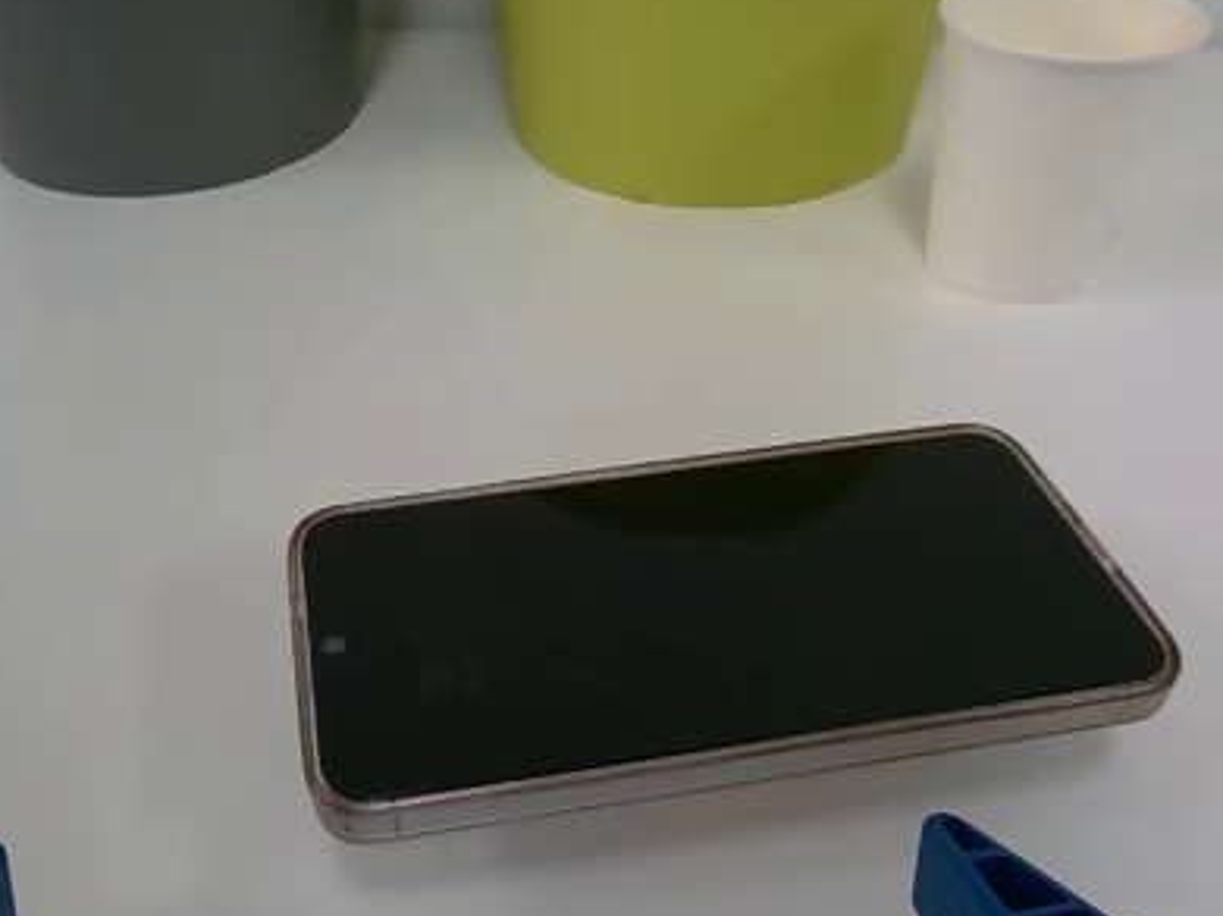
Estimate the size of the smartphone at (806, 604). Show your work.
Actual size ≈ 16.3 cm
Edge pixels: (298, 683), (1107, 558)
Size in the image = √((1107 − 298)² + (683 − 558)²) = 819 px
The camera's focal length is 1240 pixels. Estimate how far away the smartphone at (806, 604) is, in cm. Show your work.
Depth = focal length × actual size ÷ size in the image = 1240 × 16.3 ÷ 819 = 24.7 cm
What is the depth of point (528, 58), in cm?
44.9
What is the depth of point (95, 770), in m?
0.264
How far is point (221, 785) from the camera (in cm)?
26.0
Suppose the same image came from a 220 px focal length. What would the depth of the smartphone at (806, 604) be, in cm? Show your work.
Depth = focal length × actual size ÷ size in the image = 220 × 16.3 ÷ 819 = 4.4 cm
